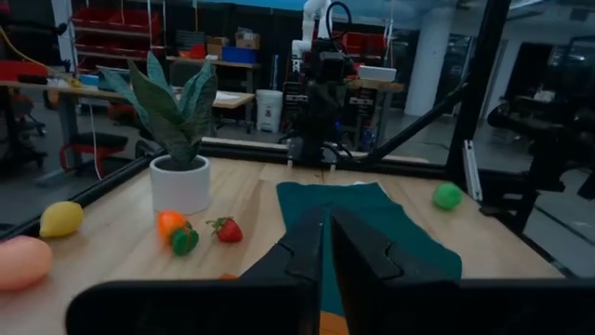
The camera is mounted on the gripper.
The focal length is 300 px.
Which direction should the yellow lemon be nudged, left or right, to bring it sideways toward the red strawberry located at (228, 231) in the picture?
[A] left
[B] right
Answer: [B]
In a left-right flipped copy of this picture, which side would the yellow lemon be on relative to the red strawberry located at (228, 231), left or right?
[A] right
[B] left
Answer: [A]
